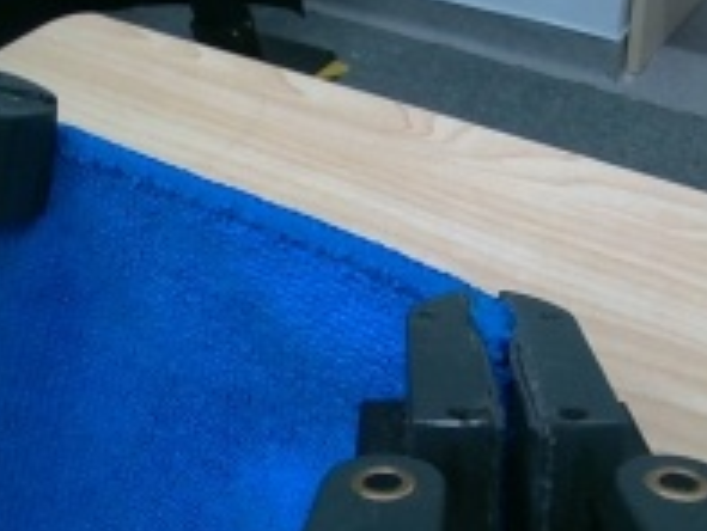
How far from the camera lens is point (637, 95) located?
1392 mm

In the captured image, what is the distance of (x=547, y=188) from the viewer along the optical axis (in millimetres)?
348

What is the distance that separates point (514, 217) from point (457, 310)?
0.818 ft

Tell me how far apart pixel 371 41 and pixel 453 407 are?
166.6 centimetres

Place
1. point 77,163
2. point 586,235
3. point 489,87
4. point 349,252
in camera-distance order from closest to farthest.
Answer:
point 349,252 → point 77,163 → point 586,235 → point 489,87

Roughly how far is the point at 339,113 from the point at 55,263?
27.6 centimetres

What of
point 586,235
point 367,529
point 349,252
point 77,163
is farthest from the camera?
point 586,235

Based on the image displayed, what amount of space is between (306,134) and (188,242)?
0.876 ft

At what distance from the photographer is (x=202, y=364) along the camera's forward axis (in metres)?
0.15

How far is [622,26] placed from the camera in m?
1.39

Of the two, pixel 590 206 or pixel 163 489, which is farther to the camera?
pixel 590 206

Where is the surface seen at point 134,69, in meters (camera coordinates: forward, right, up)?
(0.479, -0.128, 0.115)

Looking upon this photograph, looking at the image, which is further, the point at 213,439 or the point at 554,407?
the point at 213,439

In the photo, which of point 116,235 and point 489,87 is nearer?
point 116,235

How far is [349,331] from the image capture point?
133 millimetres

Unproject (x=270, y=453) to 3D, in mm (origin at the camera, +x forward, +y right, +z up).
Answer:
(142, -15, -34)

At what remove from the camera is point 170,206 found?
0.483ft

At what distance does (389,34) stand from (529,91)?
1.248 feet

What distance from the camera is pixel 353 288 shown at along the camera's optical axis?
0.13 m

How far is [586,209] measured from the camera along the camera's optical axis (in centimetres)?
33.4

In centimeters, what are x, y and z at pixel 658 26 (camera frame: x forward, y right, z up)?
(144.2, 57.3, 44.7)

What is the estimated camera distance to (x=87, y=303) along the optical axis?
155 mm

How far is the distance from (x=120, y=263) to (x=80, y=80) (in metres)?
0.36
